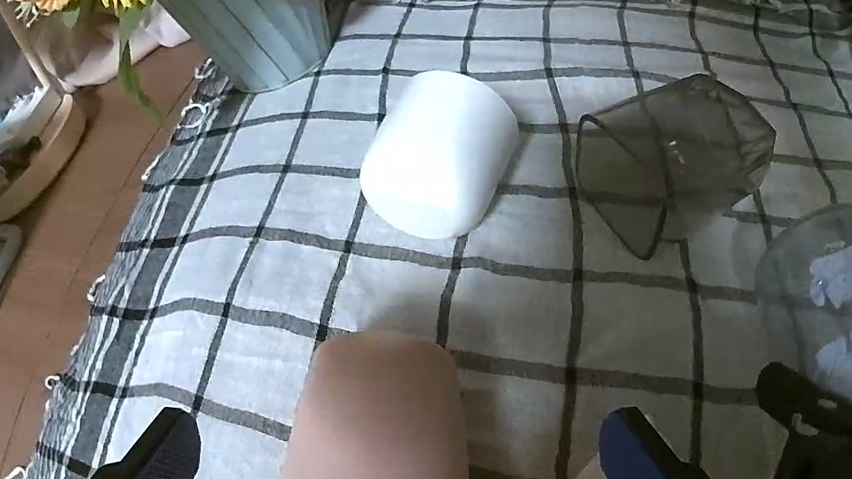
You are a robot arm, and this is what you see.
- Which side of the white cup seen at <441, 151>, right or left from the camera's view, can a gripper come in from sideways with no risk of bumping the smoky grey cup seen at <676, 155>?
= left
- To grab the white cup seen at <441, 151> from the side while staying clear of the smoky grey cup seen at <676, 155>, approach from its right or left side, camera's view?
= left
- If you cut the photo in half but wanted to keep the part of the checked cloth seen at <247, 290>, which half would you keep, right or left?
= left
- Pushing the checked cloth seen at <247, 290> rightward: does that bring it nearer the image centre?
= yes
